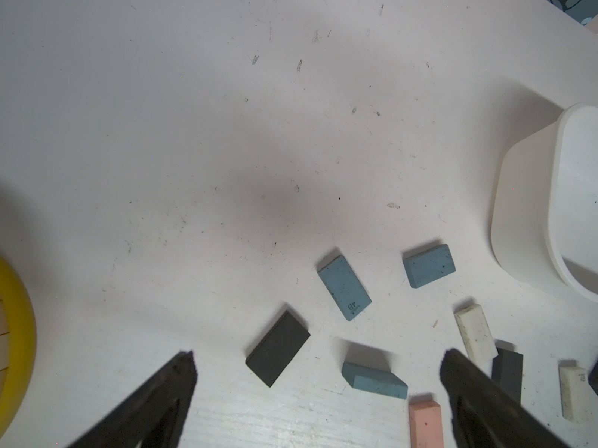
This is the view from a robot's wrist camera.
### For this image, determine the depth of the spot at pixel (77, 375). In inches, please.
The camera is 6.9in from the spot at pixel (77, 375).

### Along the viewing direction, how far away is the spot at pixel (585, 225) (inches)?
It's about 10.3in away.

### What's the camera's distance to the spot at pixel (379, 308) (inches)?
Estimated at 8.5in.

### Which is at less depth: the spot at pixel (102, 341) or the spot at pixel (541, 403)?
It looks like the spot at pixel (102, 341) is nearer.

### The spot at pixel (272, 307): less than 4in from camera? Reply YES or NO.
NO

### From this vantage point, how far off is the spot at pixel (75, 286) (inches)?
7.1in or so.

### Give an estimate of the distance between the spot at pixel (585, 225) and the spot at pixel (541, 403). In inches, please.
The distance is about 7.3in.

